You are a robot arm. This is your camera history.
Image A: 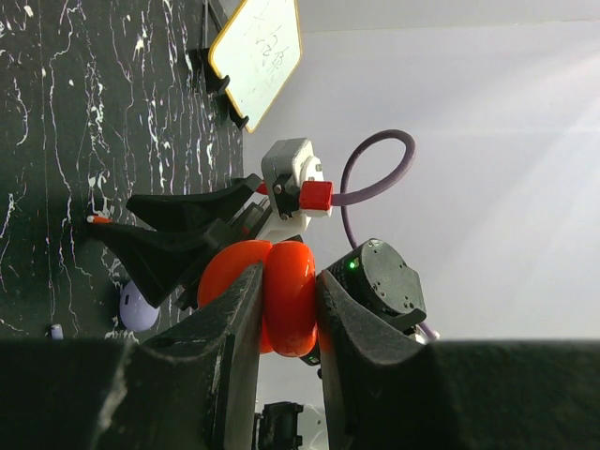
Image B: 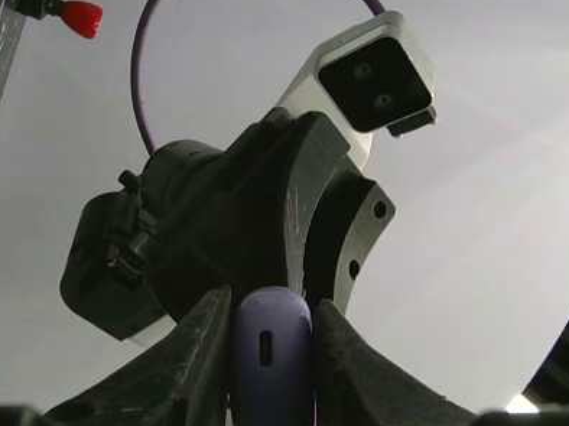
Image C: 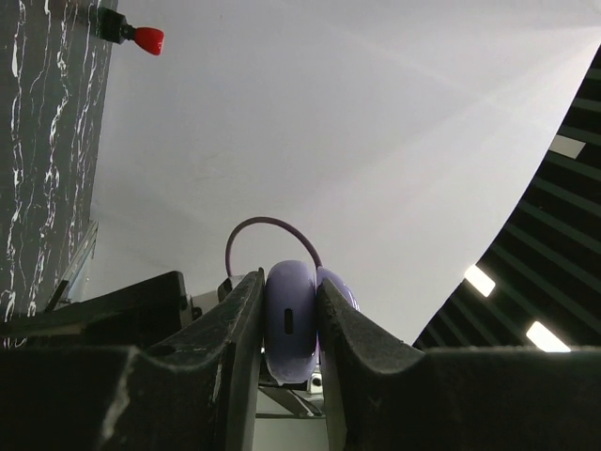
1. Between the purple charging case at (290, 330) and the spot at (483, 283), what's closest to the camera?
the purple charging case at (290, 330)
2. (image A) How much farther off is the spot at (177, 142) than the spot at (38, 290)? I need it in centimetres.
about 23.0 cm
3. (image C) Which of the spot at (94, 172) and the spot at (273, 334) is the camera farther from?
the spot at (94, 172)
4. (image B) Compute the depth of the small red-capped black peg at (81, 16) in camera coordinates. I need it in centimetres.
about 57.5 cm
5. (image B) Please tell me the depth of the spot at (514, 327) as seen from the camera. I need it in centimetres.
about 96.8 cm
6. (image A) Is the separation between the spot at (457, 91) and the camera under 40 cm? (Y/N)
N
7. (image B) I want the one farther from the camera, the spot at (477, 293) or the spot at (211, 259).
the spot at (477, 293)
